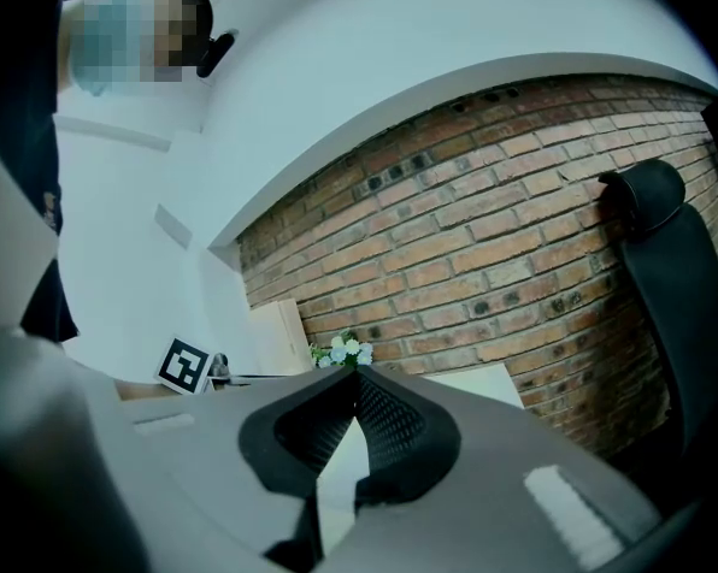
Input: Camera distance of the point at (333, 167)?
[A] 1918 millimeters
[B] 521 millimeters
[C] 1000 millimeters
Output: B
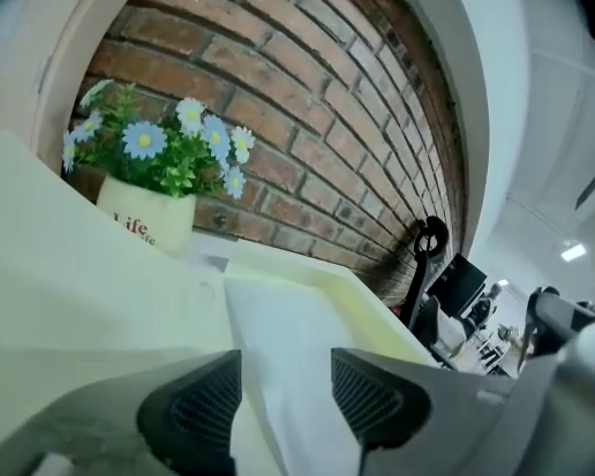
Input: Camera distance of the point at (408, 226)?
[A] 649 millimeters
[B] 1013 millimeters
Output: A
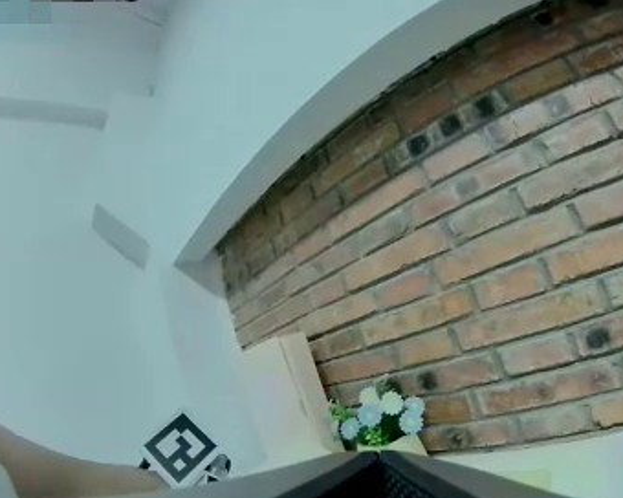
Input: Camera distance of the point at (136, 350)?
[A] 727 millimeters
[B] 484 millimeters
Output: A
